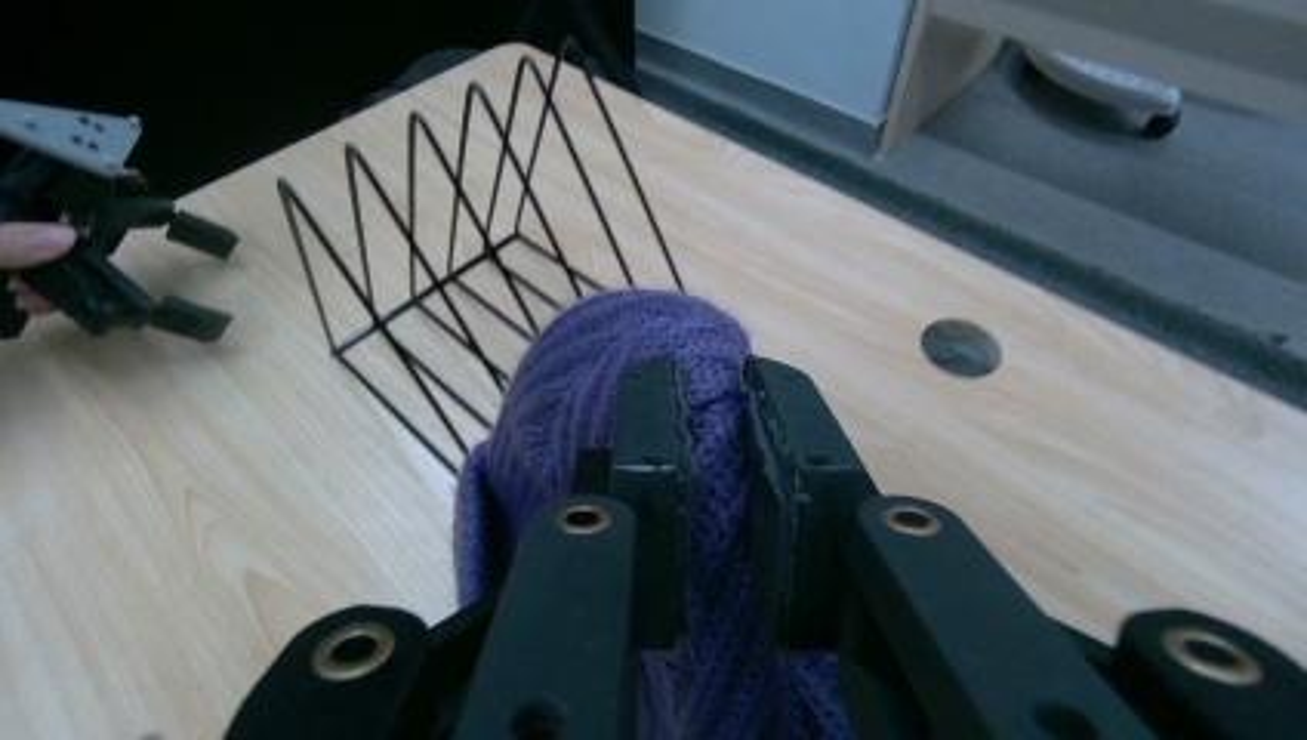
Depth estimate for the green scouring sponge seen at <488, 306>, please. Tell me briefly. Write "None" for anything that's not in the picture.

None

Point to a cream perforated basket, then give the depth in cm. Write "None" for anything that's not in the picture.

None

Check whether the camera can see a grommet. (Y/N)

Y.

